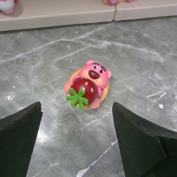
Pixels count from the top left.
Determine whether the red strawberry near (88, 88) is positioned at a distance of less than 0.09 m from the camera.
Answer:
nope
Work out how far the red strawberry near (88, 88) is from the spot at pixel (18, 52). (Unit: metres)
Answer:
around 0.134 m
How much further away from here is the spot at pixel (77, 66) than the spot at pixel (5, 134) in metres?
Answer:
around 0.136 m
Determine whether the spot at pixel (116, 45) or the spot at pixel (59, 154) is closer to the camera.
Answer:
the spot at pixel (59, 154)
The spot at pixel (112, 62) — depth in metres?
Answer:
around 0.218 m
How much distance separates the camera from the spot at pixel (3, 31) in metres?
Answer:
around 0.221 m
